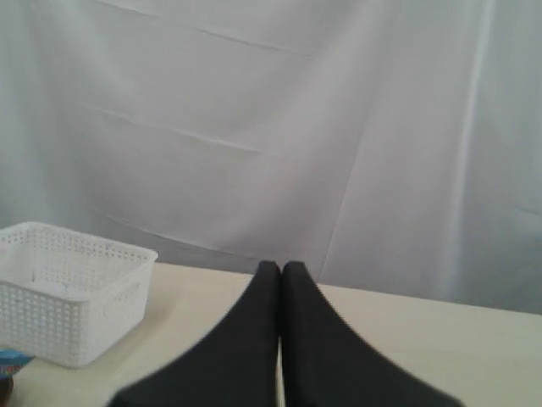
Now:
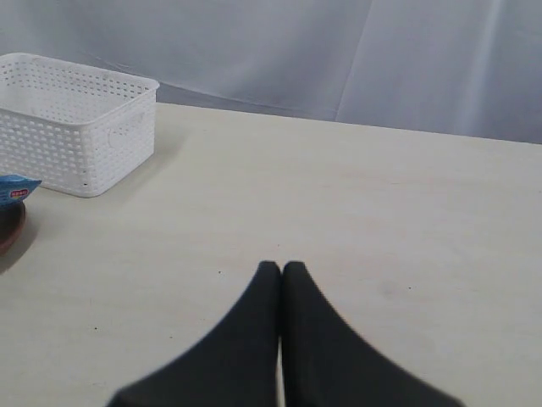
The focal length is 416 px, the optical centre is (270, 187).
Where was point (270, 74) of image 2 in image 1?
[259, 232]
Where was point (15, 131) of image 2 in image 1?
[17, 302]
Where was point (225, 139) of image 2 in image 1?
[213, 303]
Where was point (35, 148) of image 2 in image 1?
[32, 319]
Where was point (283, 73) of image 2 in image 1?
[271, 232]
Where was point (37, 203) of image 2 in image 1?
[25, 374]
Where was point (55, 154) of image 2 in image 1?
[51, 326]
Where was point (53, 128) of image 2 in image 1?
[54, 302]
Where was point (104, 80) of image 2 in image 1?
[107, 249]
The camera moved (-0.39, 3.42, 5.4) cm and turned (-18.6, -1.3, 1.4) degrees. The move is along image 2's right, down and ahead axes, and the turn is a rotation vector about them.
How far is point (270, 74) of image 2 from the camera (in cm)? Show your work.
In image 1: (259, 232)
Lens distortion: small
With the camera's turn undone = (259, 232) rotated by (18.6, 1.3, -1.4) degrees = (268, 95)
Shift in y = 95 - 74 = 21 px
Pixels from centre = 95 - 187 = -92 px
Depth = (focal length × move down - pixels from centre × move ahead) / shift = (416 × 3.42 - (-92) × 5.4) / 21 = (1422.72 - (-496.8)) / 21 = 1919.52 / 21 = 91.4 cm
